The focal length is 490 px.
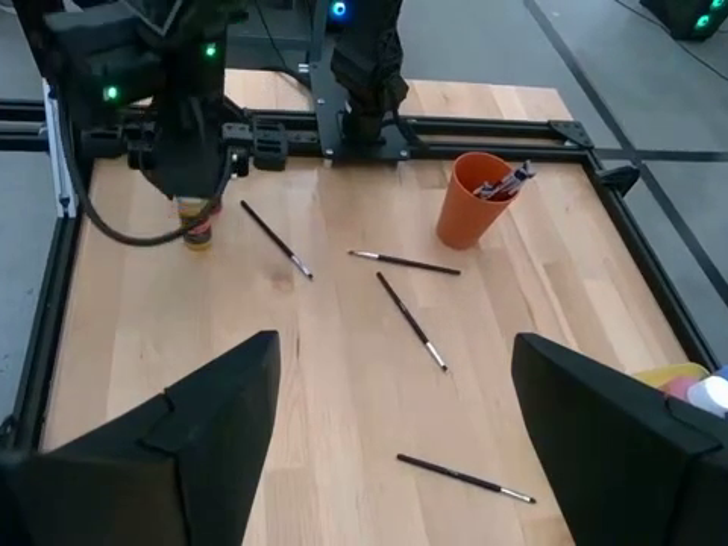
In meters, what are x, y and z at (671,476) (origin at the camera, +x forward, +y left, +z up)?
(0.062, -0.039, -0.026)

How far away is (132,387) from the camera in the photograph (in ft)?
1.546

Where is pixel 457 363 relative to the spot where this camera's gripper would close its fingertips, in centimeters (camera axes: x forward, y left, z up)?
(44.2, -9.5, -8.3)

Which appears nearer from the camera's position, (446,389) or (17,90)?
(446,389)

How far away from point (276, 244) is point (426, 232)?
0.197 metres

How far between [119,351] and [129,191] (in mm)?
214

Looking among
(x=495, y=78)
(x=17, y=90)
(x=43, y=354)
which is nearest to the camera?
(x=43, y=354)

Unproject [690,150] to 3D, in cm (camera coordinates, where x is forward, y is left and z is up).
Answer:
(240.1, -159.2, 59.6)

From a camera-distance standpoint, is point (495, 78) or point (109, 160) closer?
point (109, 160)

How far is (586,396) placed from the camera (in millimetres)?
79

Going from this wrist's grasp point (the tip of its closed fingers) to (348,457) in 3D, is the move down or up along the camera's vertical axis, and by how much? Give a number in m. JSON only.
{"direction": "down", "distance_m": 0.159}

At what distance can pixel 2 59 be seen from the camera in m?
1.838

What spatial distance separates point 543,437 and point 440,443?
0.430 m

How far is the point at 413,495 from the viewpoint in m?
0.465

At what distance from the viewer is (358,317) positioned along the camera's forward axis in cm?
56.0

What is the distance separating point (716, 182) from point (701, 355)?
7.036 feet

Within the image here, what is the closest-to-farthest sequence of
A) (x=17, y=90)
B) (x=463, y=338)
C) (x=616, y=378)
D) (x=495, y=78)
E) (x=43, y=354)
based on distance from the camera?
(x=616, y=378)
(x=43, y=354)
(x=463, y=338)
(x=17, y=90)
(x=495, y=78)

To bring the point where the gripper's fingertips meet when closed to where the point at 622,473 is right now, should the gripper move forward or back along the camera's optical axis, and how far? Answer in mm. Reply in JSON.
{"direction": "back", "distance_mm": 38}

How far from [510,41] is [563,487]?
2988mm

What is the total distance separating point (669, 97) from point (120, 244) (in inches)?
117.39

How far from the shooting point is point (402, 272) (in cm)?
60.8

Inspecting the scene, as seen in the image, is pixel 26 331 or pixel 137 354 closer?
pixel 137 354

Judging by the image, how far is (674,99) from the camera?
264.4cm

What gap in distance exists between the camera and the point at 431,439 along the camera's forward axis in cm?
49.8

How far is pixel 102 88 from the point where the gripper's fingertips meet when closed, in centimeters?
31.9

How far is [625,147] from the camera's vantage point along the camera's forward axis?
231.3 centimetres

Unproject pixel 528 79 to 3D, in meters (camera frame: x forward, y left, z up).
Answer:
(2.486, -0.831, 0.979)
